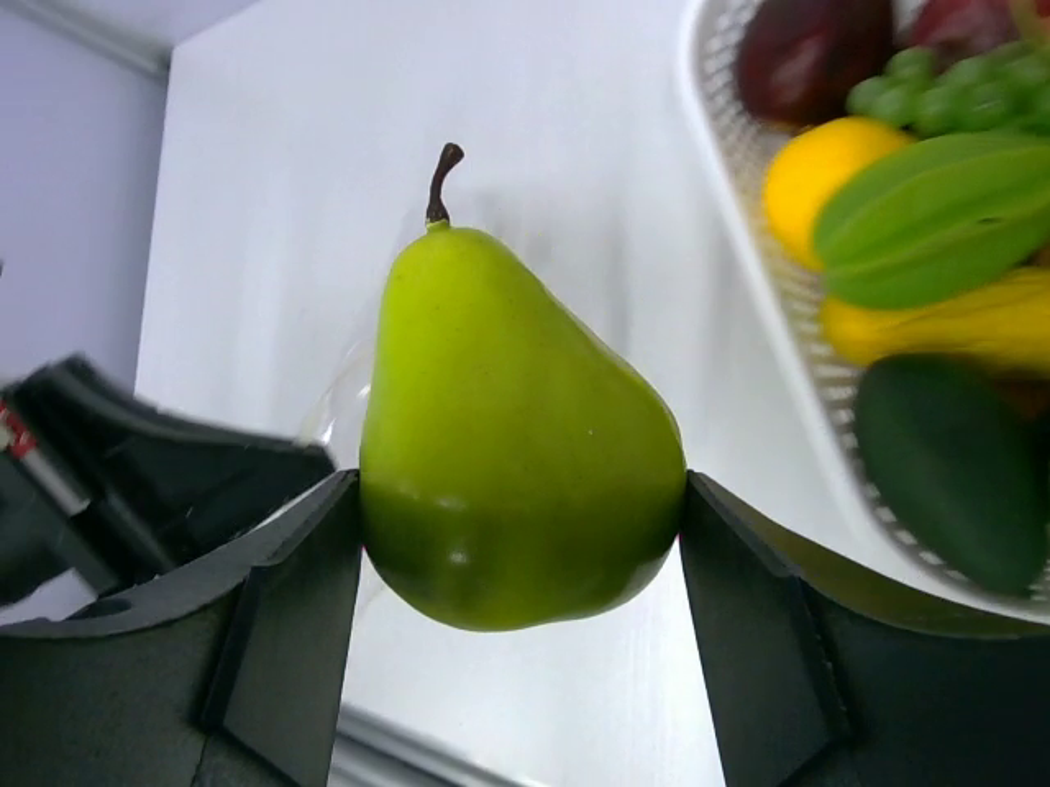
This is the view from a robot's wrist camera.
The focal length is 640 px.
Q: In the real world, how wide is the green pear seen at (522, 463)?
A: Approximately 7.9 cm.
Q: What's the range from the camera to the green pear seen at (522, 463)?
A: Approximately 11.7 cm.
